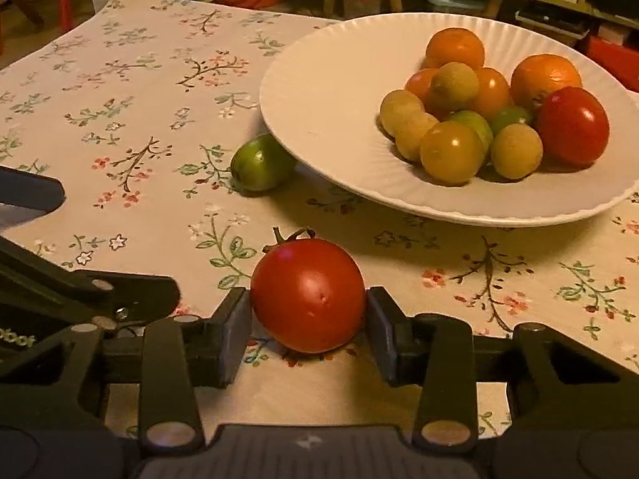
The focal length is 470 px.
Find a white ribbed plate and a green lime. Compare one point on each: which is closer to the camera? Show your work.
White ribbed plate: pixel (322, 90), depth ≈ 26.1 cm
Green lime: pixel (260, 166), depth ≈ 22.4 cm
Comparison: 22.4 < 26.1
Answer: green lime
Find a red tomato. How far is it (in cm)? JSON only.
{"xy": [573, 127], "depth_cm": 18.7}
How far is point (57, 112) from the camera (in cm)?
30.9
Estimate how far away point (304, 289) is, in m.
0.13
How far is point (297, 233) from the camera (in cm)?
20.9
